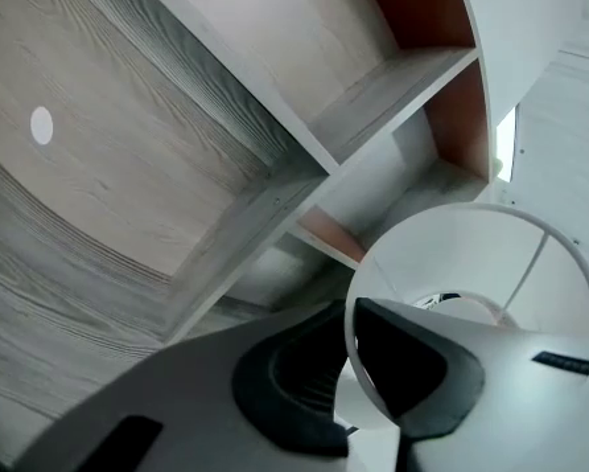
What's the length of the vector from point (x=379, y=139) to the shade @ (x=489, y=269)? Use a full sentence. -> The real-world distance between point (x=379, y=139) and the shade @ (x=489, y=269) is approximately 5.5 inches.
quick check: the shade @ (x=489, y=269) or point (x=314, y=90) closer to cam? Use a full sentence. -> Checking the shade @ (x=489, y=269) against point (x=314, y=90), the one with less depth is the shade @ (x=489, y=269).
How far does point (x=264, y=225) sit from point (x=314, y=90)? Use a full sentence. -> The actual distance between point (x=314, y=90) and point (x=264, y=225) is close to 7.5 inches.
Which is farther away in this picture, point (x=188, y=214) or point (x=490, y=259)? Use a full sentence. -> As for point (x=188, y=214) and point (x=490, y=259), the farther away is point (x=188, y=214).
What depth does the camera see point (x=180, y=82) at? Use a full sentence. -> The estimated depth of point (x=180, y=82) from the camera is 7.0 inches.
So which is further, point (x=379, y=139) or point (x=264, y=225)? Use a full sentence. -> Comparing point (x=379, y=139) with point (x=264, y=225), the object at greater depth is point (x=264, y=225).
